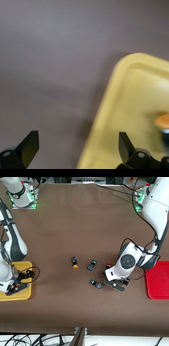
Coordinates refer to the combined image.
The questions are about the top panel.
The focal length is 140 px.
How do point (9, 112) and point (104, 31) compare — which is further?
point (9, 112)

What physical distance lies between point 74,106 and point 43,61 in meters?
0.10

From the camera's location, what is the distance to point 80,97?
0.841 ft

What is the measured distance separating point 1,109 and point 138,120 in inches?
10.68

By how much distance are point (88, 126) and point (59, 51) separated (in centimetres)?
15.0

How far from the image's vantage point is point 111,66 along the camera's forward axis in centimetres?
24.0

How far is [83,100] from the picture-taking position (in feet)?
0.84

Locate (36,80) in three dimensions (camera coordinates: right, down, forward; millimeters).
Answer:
(-92, -7, 263)

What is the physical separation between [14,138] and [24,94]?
0.10 meters

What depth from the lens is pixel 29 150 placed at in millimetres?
129

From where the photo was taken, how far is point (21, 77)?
0.27m

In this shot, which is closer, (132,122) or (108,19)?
(108,19)

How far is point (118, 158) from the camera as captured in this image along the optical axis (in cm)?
26.5

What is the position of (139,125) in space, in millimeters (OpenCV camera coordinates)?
(103, 76, 249)

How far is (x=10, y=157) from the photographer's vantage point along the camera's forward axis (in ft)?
0.34

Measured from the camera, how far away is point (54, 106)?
0.27 m

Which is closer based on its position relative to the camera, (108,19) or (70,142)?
(108,19)
